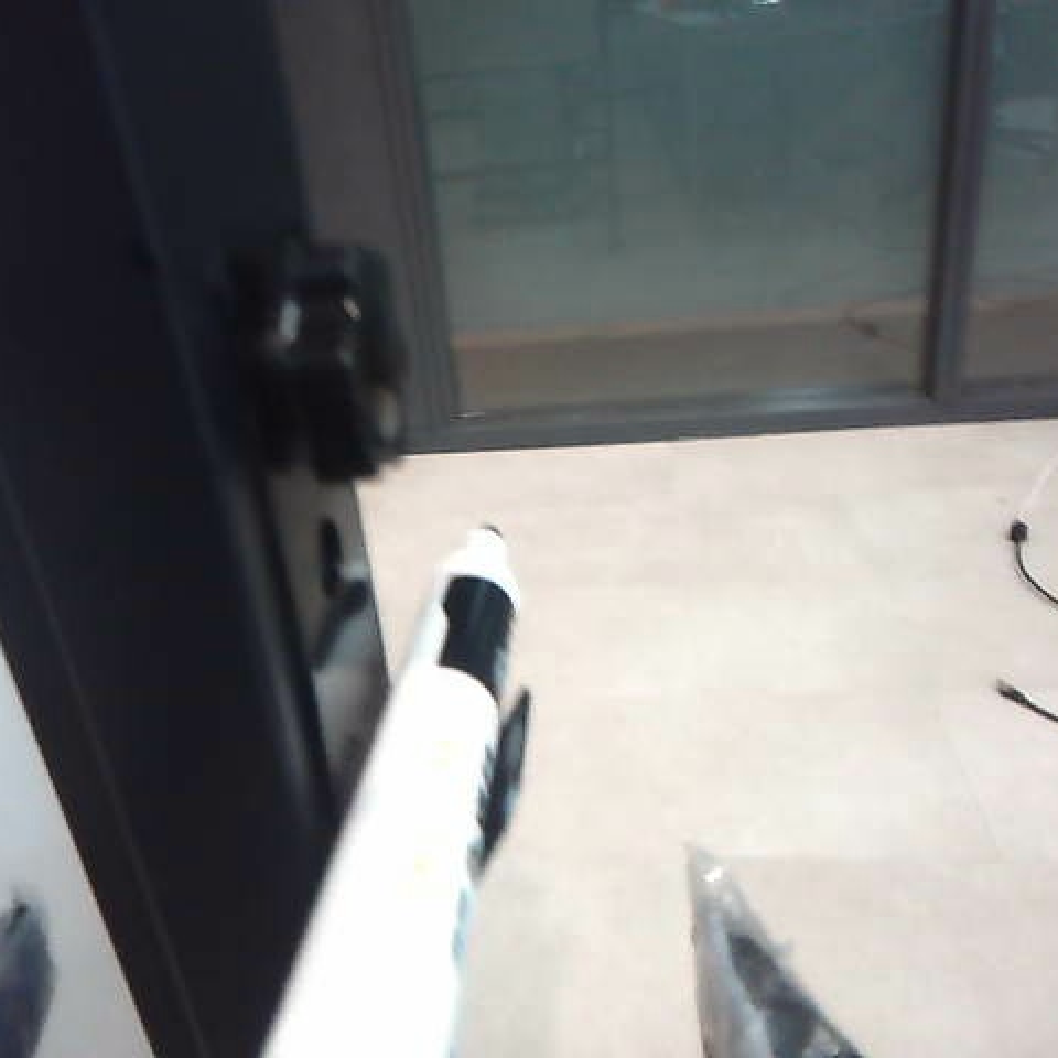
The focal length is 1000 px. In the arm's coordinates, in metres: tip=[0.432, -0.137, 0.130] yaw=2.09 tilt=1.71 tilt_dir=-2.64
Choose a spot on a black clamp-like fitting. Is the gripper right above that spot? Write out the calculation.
Black clamp-like fitting: at (322, 355)
Going straight down, the gripper lands at: (368, 915)
Error right in the image ~ 0.001 m
Error up in the image ~ 0.013 m
Image right, in the arm's axes = (cos(yaw), sin(yaw)) = (cos(2.09), sin(2.09)) = (-0.496, 0.868)
Image up, in the arm's axes = (-sin(yaw), cos(yaw)) = (-0.868, -0.496)
Move = error right * image right + error up * image up = 0.001 * (-0.496, 0.868) + 0.013 * (-0.868, -0.496) = (-0.012, -0.006) m
New position = tip + move = (0.432, -0.137) + (-0.012, -0.006) = (0.420, -0.143) m
Length of the move = sqrt((-0.012)**2 + (-0.006)**2) = 0.013 m
Lined up (within 0.02 m)? 0.013 < 0.02, so yes
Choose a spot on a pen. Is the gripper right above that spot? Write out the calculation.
Pen: at (411, 836)
Going straight down, the gripper lands at: (368, 915)
Error right in the image ~ 0.003 m
Error up in the image ~ 0.006 m
Image right, in the arm's axes = (cos(yaw), sin(yaw)) = (cos(2.09), sin(2.09)) = (-0.496, 0.868)
Image up, in the arm's axes = (-sin(yaw), cos(yaw)) = (-0.868, -0.496)
Move = error right * image right + error up * image up = 0.003 * (-0.496, 0.868) + 0.006 * (-0.868, -0.496) = (-0.007, 0.000) m
New position = tip + move = (0.432, -0.137) + (-0.007, 0.000) = (0.425, -0.137) m
Length of the move = sqrt((-0.007)**2 + 0.000**2) = 0.007 m
Lined up (within 0.02 m)? 0.007 < 0.02, so yes
